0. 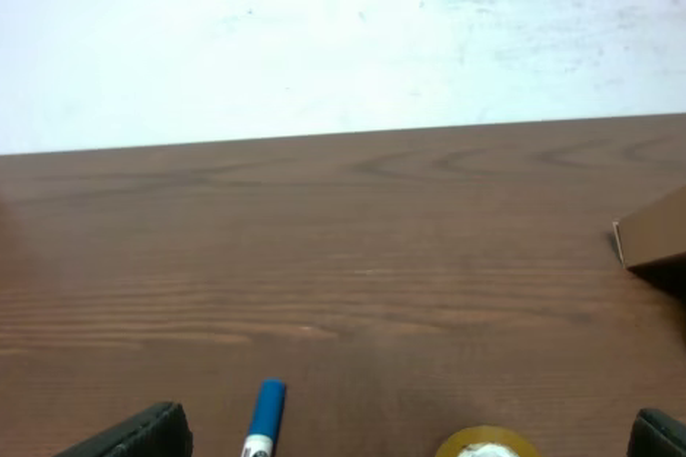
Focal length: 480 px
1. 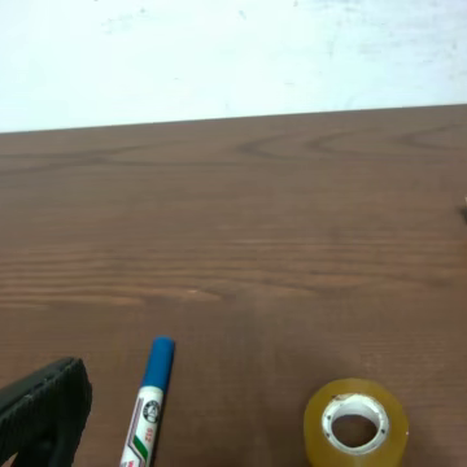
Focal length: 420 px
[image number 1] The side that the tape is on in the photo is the right.
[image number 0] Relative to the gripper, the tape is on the right.
